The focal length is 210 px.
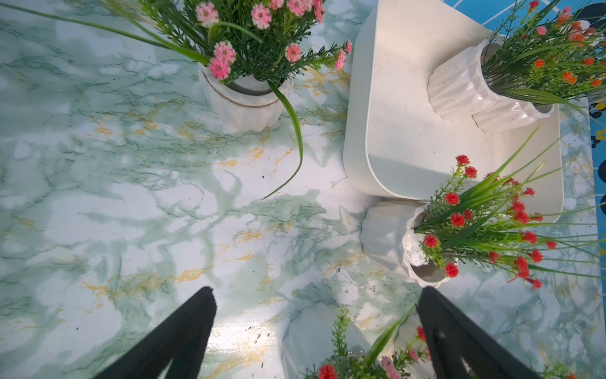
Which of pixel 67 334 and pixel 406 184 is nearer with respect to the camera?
pixel 67 334

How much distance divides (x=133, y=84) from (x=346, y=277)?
32.5 centimetres

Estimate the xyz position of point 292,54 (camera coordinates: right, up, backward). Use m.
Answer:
(-0.013, 0.075, -0.137)

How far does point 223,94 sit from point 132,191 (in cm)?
13.8

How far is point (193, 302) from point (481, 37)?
0.45 m

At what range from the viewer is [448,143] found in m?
0.37

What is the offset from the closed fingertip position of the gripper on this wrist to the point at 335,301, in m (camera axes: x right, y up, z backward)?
(0.030, -0.098, -0.180)

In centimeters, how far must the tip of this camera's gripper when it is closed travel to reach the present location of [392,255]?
16.7

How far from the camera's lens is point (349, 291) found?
282mm

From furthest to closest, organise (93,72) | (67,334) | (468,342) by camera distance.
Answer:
(93,72), (67,334), (468,342)

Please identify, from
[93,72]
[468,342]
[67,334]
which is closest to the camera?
[468,342]

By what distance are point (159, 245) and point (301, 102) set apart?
8.89 inches

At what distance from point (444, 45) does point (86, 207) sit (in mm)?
499

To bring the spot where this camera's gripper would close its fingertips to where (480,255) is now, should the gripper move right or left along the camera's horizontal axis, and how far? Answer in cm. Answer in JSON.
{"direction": "right", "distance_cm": 14.8}

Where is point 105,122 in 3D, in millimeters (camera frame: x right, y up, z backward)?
(-209, 53, -213)

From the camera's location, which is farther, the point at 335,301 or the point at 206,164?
the point at 335,301

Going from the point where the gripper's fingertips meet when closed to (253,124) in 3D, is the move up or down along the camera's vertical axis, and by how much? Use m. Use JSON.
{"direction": "up", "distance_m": 0.105}

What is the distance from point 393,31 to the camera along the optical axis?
0.32 metres

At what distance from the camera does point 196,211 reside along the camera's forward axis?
23.2 centimetres

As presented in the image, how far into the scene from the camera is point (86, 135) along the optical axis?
207 millimetres

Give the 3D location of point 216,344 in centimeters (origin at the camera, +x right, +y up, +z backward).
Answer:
(-10.3, -16.5, -22.5)

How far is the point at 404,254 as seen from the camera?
0.720 ft

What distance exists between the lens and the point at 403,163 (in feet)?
1.08

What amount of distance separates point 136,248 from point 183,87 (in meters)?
0.17

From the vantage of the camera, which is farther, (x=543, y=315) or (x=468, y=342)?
(x=543, y=315)

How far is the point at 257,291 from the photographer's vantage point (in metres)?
0.24

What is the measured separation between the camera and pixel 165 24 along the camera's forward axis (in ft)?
0.43
